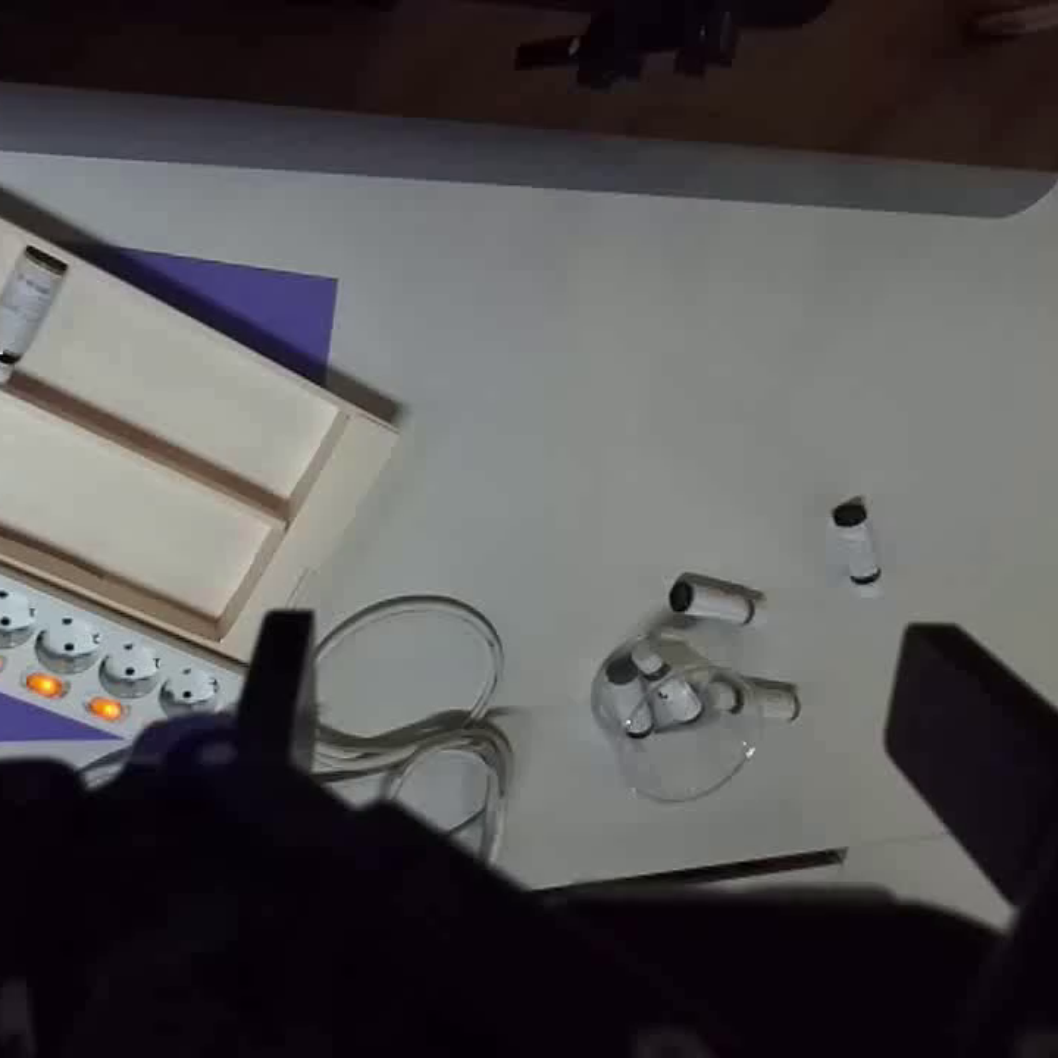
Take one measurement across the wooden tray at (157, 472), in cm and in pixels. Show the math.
Actual size ≈ 18.3 cm
Edge pixels: (48, 581), (178, 312)
Size in pixels = √((178 - 48)² + (581 - 312)²) = 299 px
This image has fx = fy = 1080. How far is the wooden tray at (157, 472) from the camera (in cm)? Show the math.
Distance from the camera = focal length × actual size / size in pixels = 1080 × 18.3 / 299 = 66.1 cm
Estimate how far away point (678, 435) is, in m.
0.77
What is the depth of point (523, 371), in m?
0.72
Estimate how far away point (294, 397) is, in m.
0.68
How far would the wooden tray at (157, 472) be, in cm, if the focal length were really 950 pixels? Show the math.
Distance from the camera = focal length × actual size / size in pixels = 950 × 18.3 / 299 = 58.1 cm
